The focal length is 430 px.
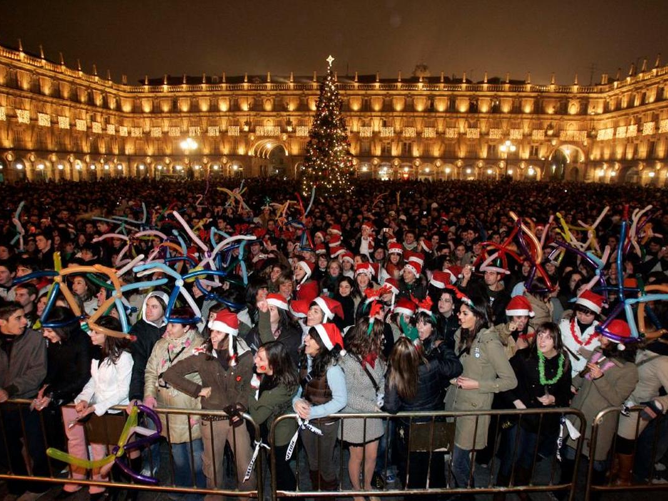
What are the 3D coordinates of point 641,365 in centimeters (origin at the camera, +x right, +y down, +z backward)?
(276, 103, -397)

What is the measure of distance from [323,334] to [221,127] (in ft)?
224

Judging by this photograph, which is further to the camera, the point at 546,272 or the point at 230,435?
the point at 546,272

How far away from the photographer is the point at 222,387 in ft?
12.5

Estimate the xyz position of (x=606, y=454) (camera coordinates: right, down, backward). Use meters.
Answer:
(2.44, 1.83, -3.94)

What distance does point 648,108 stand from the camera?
174ft

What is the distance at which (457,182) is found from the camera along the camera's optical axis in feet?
128

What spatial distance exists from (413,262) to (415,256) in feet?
1.43

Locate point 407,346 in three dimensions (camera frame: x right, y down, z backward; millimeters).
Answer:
(617, 806, -3667)

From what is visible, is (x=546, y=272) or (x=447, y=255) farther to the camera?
(x=447, y=255)

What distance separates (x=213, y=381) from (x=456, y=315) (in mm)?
2909

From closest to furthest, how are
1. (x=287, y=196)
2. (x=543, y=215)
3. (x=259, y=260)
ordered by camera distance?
(x=259, y=260) < (x=543, y=215) < (x=287, y=196)

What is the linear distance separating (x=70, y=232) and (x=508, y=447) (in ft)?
32.6

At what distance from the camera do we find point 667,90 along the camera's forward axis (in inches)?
1993

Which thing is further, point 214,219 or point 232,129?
point 232,129

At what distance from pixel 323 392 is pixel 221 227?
26.6 ft

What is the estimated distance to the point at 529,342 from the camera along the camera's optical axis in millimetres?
4292

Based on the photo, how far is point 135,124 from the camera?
6705 cm

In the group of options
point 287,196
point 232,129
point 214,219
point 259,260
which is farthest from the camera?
point 232,129

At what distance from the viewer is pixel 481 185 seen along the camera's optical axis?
34.8 m

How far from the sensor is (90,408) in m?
3.63

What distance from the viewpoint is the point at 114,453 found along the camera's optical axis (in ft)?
11.2

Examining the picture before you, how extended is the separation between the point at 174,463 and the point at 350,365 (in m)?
1.94
